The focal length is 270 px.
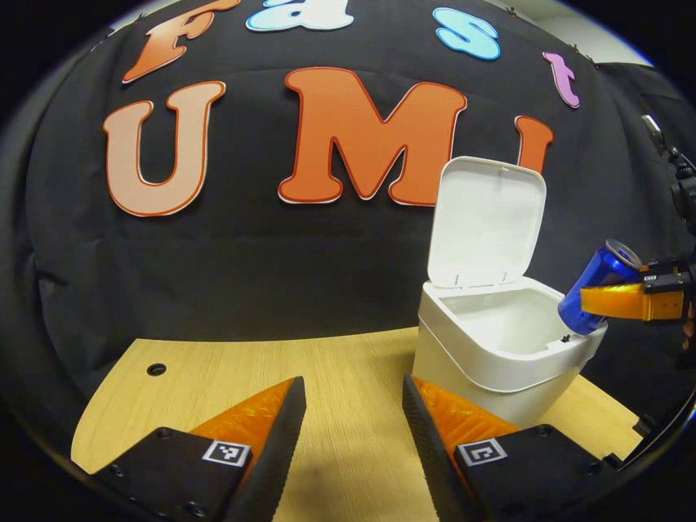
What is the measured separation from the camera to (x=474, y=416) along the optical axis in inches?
3.58

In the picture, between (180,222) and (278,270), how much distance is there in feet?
0.77

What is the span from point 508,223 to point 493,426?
32.2 centimetres

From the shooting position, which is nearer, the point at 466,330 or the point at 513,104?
the point at 466,330

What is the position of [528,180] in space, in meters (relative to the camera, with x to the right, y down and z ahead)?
(0.251, -0.131, 0.285)

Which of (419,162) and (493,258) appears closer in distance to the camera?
(493,258)

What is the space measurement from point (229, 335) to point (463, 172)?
2.012 ft

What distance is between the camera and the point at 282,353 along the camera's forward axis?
0.57 meters

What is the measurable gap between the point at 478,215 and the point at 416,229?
0.733 feet

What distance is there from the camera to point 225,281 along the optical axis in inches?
19.83

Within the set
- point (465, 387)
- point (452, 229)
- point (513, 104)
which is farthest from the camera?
point (513, 104)

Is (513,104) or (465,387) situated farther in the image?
(513,104)

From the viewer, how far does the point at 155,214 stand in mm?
409

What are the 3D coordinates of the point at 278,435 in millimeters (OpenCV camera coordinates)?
(-29, 81, 83)

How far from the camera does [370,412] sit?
39.9 cm

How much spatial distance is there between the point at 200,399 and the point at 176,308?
246 mm

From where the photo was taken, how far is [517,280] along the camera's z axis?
35.8 centimetres

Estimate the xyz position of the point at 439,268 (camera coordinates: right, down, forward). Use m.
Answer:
(0.121, 0.011, 0.331)

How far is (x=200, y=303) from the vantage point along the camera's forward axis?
1.687 ft

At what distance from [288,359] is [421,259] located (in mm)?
397

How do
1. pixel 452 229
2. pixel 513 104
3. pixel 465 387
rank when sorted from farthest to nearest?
pixel 513 104, pixel 452 229, pixel 465 387

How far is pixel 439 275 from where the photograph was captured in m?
0.34

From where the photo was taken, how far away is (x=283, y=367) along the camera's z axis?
52.6cm
